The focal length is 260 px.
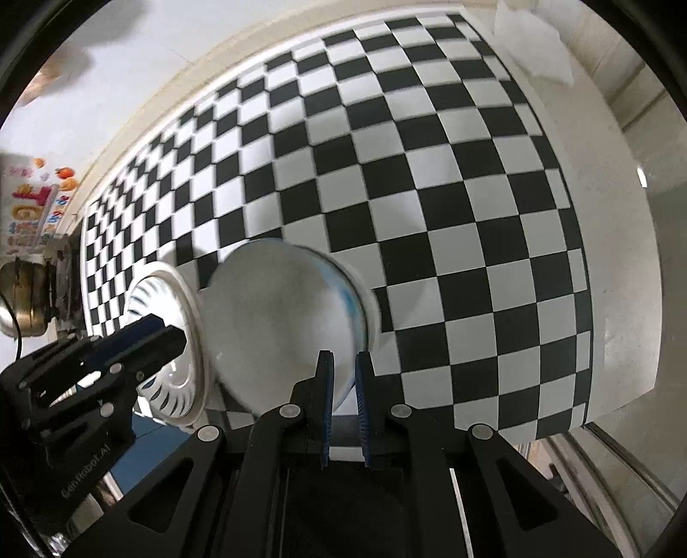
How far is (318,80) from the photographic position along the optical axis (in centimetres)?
23.7

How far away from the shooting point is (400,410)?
3.03 inches

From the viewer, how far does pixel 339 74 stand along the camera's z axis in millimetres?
230

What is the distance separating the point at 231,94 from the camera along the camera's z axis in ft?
0.901

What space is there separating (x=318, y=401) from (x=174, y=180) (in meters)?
0.387

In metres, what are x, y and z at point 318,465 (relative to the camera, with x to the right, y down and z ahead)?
(-0.007, 0.052, 0.067)

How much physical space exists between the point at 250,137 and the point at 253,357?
0.846ft

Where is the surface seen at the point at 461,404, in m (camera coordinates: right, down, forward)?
(0.113, 0.107, 0.217)

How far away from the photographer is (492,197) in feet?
0.652

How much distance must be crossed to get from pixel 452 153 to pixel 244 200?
0.224 metres

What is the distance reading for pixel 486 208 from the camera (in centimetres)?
20.1

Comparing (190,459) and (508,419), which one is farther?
(508,419)

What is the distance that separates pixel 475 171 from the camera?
0.660 ft

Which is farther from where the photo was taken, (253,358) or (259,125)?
(259,125)

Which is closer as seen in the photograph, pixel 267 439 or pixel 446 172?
pixel 267 439

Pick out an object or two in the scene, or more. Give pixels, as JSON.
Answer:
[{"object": "metal pot", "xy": [22, 301]}]

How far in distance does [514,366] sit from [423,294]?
0.372 ft

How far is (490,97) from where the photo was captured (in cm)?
18.5
